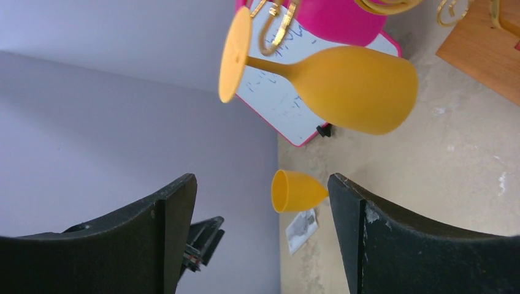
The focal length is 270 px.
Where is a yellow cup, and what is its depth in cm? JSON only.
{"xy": [298, 193], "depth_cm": 50.2}
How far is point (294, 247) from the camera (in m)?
0.780
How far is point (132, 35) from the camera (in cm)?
73.0
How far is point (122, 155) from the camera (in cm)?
83.3
